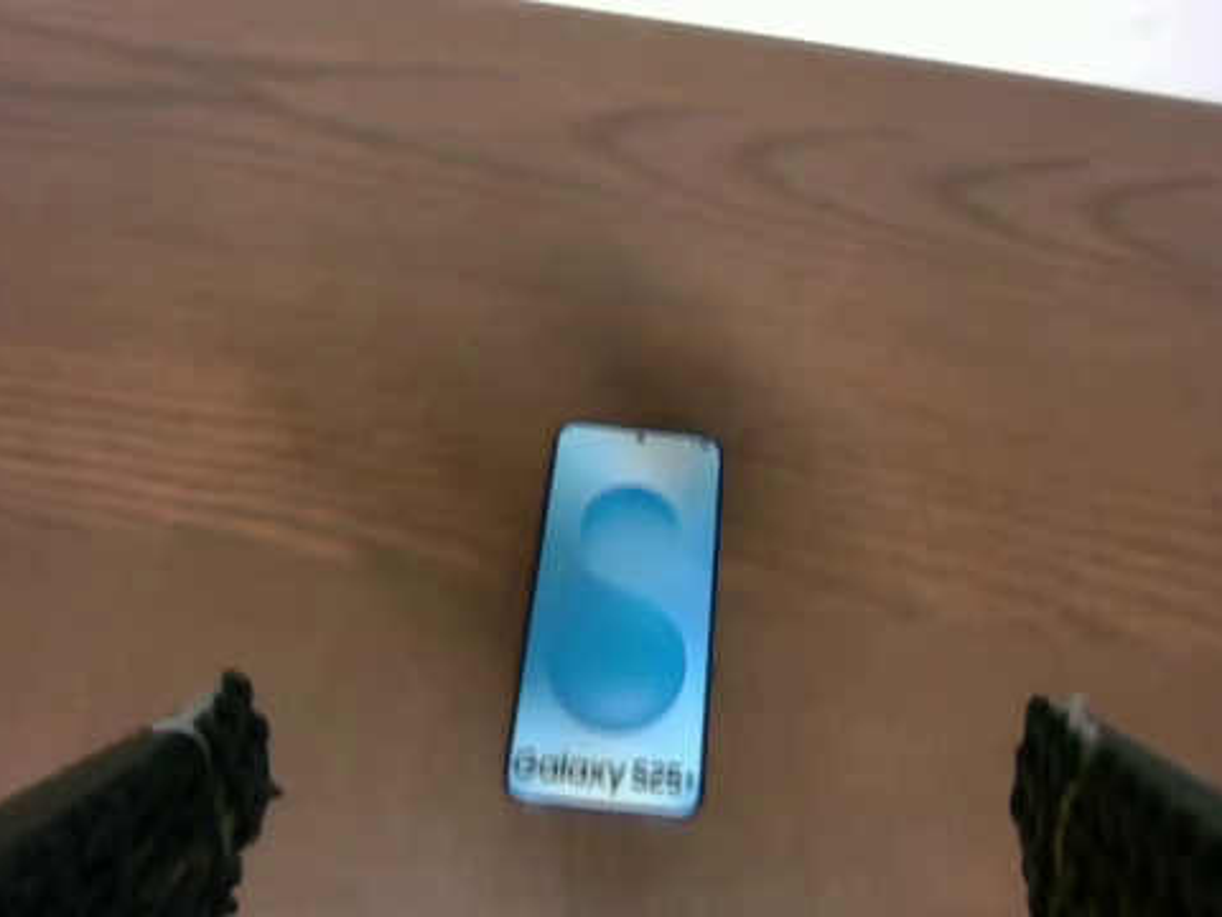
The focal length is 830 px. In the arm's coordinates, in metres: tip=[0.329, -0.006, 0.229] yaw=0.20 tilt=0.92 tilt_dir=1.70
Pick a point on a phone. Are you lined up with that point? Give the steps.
Phone: pixel (609, 724)
Where the gripper would land if lowered vertically: (576, 835)
Offset right in the picture ≈ 0.011 m
Offset up in the picture ≈ 0.039 m
Picture right, in the arm's axes = (cos(yaw), sin(yaw)) = (cos(0.20), sin(0.20)) = (0.980, 0.199)
Picture up, in the arm's axes = (-sin(yaw), cos(yaw)) = (-0.199, 0.980)
Move = offset right × picture right + offset up × picture up = 0.011 × (0.980, 0.199) + 0.039 × (-0.199, 0.980) = (0.003, 0.040) m
New position = tip + move = (0.329, -0.006) + (0.003, 0.040) = (0.332, 0.034) m
Length of the move = √(0.003² + 0.040²) = 0.040 m
Lined up (within 0.02 m)? 0.040 ≥ 0.02, so no
